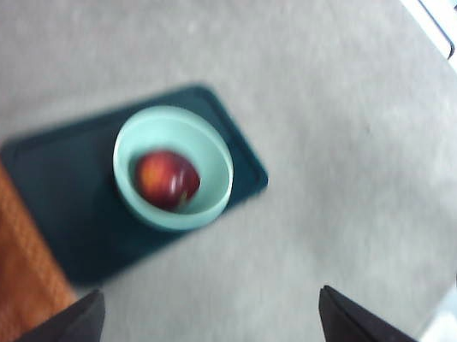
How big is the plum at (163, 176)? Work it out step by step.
Real size: about 6.0 cm
Edge pixels: (146, 153), (182, 200)
Apparent size = sqrt((182 - 146)^2 + (200 - 153)^2) = 59 px
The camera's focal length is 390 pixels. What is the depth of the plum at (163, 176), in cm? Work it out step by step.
Distance = focal length * real size / apparent size = 390 * 6.0 / 59 = 39.7 cm
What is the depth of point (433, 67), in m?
0.779
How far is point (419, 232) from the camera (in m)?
0.572
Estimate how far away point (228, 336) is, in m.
0.395
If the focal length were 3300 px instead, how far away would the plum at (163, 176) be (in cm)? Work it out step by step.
Distance = focal length * real size / apparent size = 3300 * 6.0 / 59 = 335.6 cm
